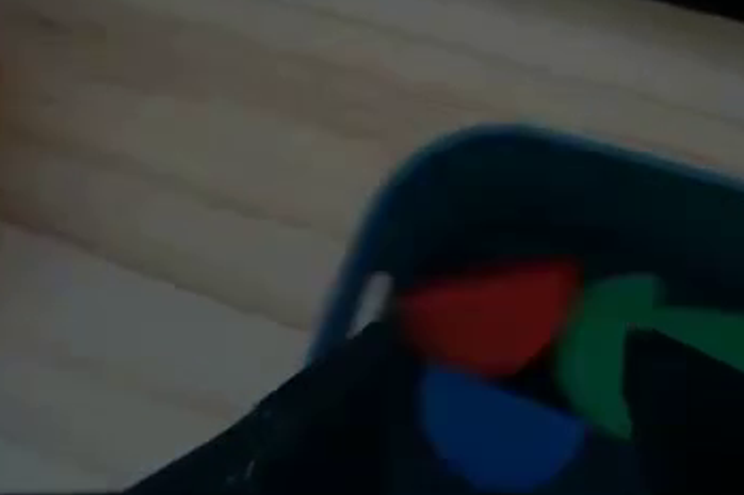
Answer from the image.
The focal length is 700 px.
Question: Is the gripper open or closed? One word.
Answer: Open

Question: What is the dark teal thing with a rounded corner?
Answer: A bin or tray

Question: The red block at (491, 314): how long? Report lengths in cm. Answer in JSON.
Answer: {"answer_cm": 3.9}

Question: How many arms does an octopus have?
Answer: An octopus has eight arms.

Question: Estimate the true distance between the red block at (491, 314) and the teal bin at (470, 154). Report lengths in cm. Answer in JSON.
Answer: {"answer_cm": 3.9}

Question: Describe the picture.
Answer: A dim, blurry view from a gripper shows a dark teal bin with red, blue and green pieces in it, on a light wooden surface.

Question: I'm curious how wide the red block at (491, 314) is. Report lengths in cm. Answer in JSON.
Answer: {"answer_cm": 2.6}

